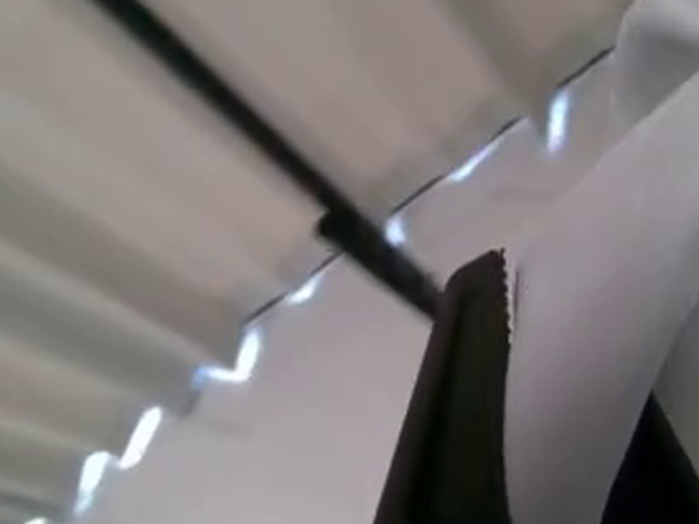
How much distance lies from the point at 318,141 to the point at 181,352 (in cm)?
53.3

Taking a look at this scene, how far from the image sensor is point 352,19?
1373 mm

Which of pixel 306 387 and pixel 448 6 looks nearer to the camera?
pixel 448 6

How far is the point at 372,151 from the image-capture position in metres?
1.592

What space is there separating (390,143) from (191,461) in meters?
0.767

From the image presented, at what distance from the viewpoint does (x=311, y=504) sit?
1.487 meters

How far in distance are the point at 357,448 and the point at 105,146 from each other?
26.53 inches

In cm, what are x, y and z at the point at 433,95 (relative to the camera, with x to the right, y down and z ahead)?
(15.9, -30.5, 152.5)

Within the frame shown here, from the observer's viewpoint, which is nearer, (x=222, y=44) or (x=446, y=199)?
(x=222, y=44)

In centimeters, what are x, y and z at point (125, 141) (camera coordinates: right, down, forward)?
(-35.9, -19.4, 139.7)

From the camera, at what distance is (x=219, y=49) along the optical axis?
53.46 inches

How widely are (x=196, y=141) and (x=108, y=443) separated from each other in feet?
2.536

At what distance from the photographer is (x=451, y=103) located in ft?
5.064

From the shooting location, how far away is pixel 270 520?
1.525 metres

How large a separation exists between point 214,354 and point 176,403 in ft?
0.484

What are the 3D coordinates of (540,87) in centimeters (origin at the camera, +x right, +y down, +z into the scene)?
(36.4, -32.8, 154.0)

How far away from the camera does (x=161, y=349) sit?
1.715 metres

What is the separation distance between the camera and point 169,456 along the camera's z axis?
1763 millimetres

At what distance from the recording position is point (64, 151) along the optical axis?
4.516ft

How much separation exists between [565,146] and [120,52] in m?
0.801
